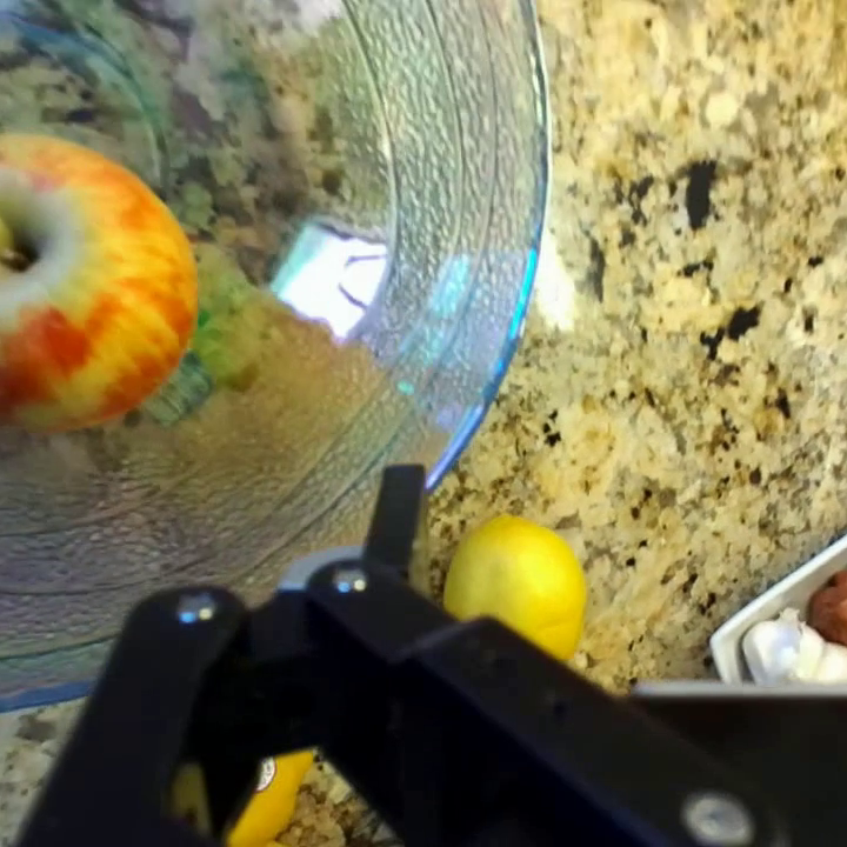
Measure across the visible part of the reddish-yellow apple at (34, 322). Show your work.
Real size ≈ 8.0 cm
Endpoints: (34, 133), (34, 429)
Apparent size = 429 − 133 = 296 px
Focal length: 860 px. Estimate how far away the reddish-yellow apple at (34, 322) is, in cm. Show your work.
Distance from the camera = focal length × real size ÷ apparent size = 860 × 8.0 ÷ 296 = 23.2 cm
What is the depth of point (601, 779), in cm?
7.3
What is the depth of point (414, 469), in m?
0.151
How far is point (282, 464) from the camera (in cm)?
29.4
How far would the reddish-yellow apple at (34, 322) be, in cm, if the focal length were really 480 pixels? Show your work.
Distance from the camera = focal length × real size ÷ apparent size = 480 × 8.0 ÷ 296 = 13.0 cm
